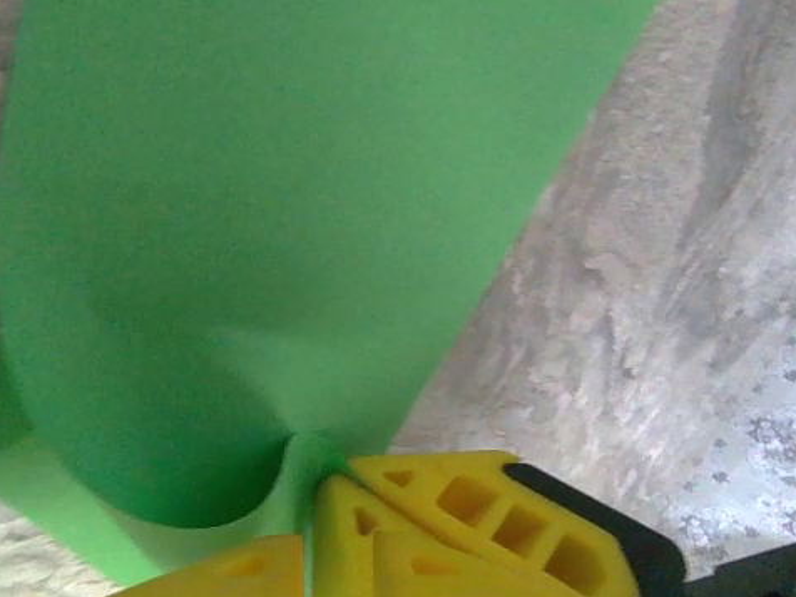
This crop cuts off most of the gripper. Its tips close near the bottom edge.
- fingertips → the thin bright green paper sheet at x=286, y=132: 6.1 cm
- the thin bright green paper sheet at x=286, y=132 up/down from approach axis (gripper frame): up: 5.6 cm
